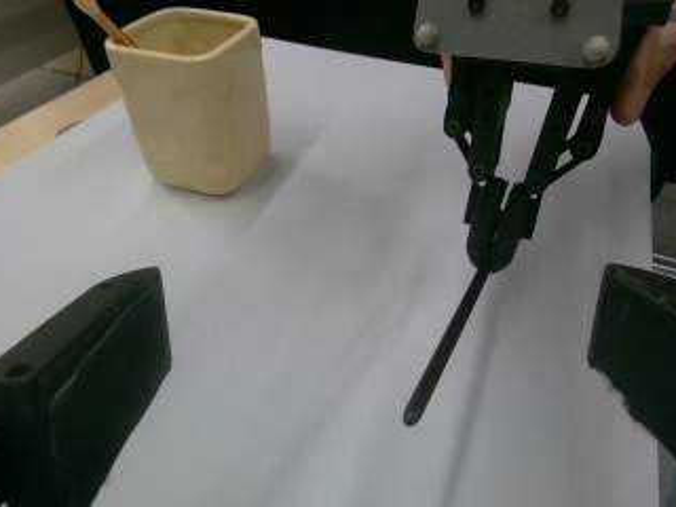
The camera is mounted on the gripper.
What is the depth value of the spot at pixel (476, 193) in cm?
I'd estimate 20.9 cm.

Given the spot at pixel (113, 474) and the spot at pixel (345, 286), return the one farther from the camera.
The spot at pixel (345, 286), by depth.

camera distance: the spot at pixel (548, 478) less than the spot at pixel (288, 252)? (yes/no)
yes

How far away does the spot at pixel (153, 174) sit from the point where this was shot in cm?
I'd estimate 34.9 cm.

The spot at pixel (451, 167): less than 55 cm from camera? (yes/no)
yes

